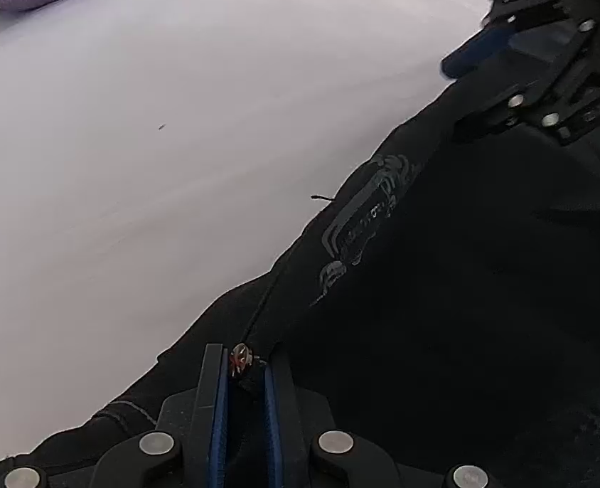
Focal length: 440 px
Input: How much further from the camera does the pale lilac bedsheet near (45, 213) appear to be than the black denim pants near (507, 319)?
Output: The camera's distance to the pale lilac bedsheet near (45, 213) is greater than its distance to the black denim pants near (507, 319) by 11.7 cm.
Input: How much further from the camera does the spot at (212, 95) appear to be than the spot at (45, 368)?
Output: The camera's distance to the spot at (212, 95) is greater than its distance to the spot at (45, 368) by 16.2 cm.
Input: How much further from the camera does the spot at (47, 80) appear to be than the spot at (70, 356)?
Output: The camera's distance to the spot at (47, 80) is greater than its distance to the spot at (70, 356) by 20.5 cm.
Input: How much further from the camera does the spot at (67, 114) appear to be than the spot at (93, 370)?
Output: The camera's distance to the spot at (67, 114) is greater than its distance to the spot at (93, 370) by 16.0 cm.
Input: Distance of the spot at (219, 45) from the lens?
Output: From the lens, the spot at (219, 45) is about 44.3 cm away.
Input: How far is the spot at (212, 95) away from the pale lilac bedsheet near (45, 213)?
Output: The pale lilac bedsheet near (45, 213) lies at a distance from the spot at (212, 95) of about 18.2 cm.
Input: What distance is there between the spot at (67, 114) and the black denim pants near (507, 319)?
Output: The actual distance between the spot at (67, 114) and the black denim pants near (507, 319) is close to 41.5 cm.
